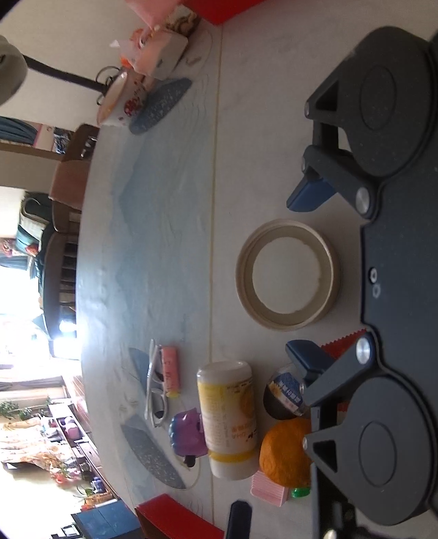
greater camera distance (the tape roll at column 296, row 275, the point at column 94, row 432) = the point at column 94, row 432
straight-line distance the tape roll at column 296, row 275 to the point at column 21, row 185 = 215.7 cm
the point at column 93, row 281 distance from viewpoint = 47.3 cm
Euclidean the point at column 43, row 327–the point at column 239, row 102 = 258.7 cm
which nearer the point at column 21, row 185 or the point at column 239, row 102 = the point at column 239, row 102
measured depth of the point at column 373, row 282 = 5.3 cm
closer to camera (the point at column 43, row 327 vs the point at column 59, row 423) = the point at column 43, row 327
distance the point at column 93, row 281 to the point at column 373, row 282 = 51.2 cm
